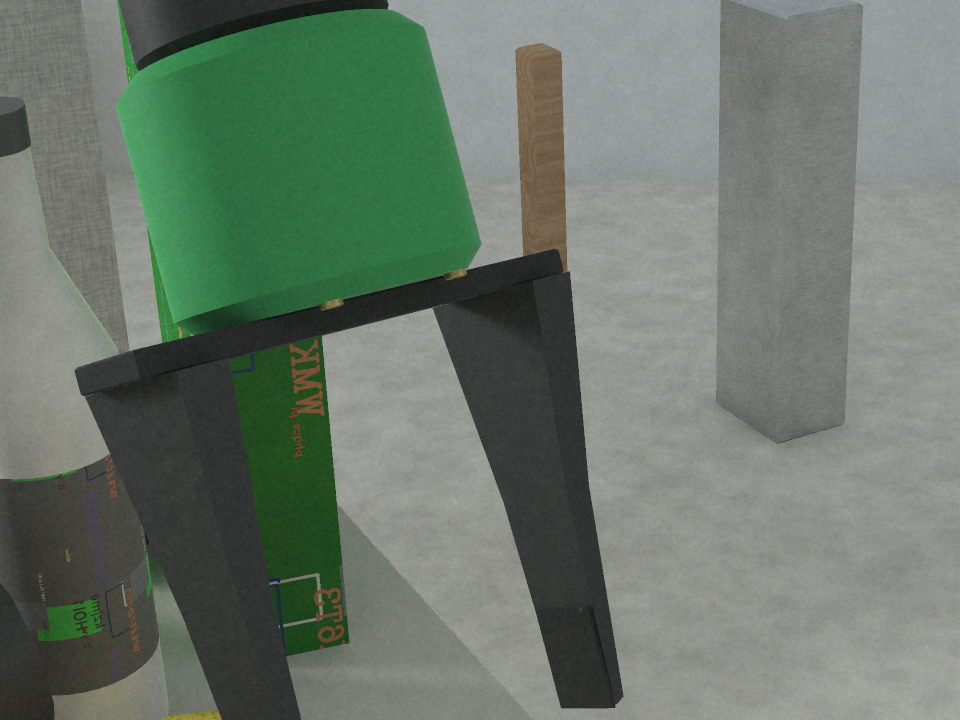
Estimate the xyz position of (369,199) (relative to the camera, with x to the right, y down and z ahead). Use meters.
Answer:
(-0.022, -0.032, 0.356)

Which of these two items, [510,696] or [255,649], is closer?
[255,649]

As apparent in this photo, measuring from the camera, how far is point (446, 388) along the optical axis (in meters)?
2.88

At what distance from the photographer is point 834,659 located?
215.1 cm

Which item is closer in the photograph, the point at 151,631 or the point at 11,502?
the point at 11,502

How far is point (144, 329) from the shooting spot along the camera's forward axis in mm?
3158

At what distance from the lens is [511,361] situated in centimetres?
41.2

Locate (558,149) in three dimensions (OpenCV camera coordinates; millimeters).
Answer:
(95, -255, 2174)

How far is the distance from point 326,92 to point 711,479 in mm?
2256

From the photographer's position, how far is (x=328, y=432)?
0.85 m

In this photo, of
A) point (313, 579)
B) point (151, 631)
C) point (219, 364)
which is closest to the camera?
point (219, 364)

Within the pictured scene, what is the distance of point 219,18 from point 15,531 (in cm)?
45.7

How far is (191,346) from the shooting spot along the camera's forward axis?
13.73 inches

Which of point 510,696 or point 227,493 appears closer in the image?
point 227,493

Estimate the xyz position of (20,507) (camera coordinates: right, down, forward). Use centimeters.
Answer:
(-19.5, 6.3, 76.1)

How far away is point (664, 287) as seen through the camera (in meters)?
3.22

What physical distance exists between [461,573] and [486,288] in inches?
78.34

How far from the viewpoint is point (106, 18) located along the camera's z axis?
12.476ft

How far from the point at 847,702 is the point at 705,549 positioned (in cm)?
37.4

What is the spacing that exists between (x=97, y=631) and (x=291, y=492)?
116 millimetres

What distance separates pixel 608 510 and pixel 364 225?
216.9cm

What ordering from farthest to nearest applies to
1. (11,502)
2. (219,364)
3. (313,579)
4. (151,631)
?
(313,579) → (151,631) → (11,502) → (219,364)

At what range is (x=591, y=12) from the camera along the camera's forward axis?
3627 millimetres
